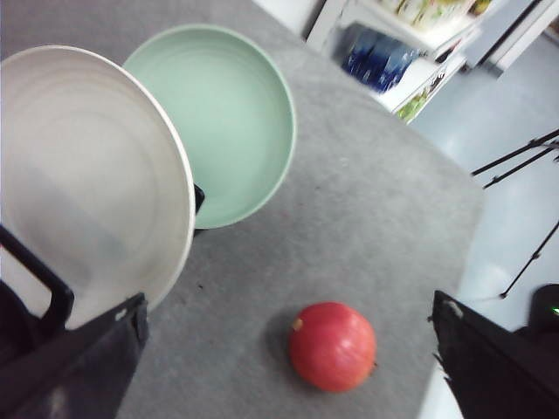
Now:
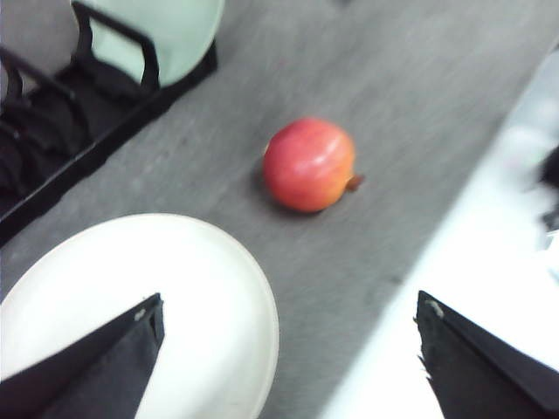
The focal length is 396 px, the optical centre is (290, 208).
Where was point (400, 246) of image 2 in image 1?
out of view
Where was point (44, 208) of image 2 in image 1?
hidden
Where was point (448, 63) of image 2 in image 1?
[411, 243]
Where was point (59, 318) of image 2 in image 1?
out of view
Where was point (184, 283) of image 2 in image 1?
out of view
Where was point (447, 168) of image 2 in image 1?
[422, 347]
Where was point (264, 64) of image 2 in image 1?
[271, 214]
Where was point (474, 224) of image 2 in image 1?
[445, 407]
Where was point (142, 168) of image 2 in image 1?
[159, 317]
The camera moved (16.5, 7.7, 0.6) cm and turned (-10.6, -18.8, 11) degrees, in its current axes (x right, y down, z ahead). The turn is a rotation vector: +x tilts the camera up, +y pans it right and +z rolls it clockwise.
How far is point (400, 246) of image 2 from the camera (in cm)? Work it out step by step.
In image 1: out of view, so can't triangulate
Estimated depth ~ 36.1 cm
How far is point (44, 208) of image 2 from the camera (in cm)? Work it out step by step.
In image 1: hidden, so can't triangulate
Estimated depth ~ 35.7 cm
